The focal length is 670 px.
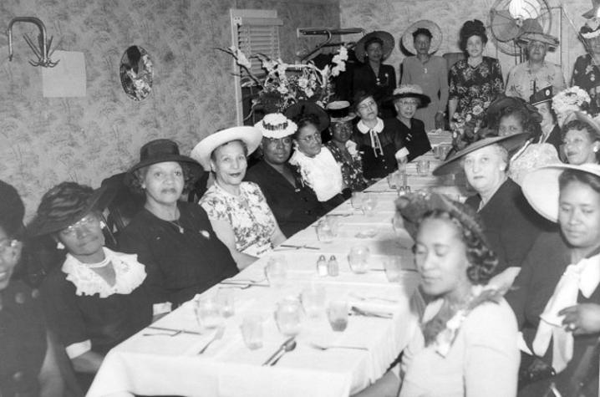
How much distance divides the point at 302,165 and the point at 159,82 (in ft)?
5.21

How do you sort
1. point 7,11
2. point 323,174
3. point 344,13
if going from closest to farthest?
point 7,11
point 323,174
point 344,13

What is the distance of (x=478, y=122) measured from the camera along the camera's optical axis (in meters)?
4.57

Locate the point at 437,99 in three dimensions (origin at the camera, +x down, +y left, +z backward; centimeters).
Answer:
(-128, -177, -857)

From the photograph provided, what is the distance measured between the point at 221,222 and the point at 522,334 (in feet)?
5.86

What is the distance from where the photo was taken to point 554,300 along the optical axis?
7.27ft

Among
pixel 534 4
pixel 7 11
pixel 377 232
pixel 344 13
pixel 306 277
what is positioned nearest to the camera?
pixel 306 277

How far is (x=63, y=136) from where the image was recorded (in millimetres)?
4473

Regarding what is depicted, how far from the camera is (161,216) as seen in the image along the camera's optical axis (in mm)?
3168

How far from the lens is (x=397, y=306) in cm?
233

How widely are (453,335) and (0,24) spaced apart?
3.34m

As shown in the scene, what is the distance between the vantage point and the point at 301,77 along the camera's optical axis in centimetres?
666

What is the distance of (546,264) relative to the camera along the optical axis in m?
2.36

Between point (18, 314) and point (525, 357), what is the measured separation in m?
1.80

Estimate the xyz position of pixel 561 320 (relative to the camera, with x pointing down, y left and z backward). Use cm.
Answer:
(40, -86, -218)

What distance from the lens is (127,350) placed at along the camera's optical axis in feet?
6.93

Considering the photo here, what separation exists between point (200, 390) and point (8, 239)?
0.92m

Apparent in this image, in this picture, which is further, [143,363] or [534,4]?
[534,4]

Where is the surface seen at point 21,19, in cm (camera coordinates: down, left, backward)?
(-107, 167, -398)

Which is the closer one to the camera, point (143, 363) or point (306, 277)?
point (143, 363)

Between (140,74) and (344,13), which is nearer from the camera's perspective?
(140,74)

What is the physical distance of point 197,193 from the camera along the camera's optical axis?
469cm

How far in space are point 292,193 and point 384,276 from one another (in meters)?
1.86
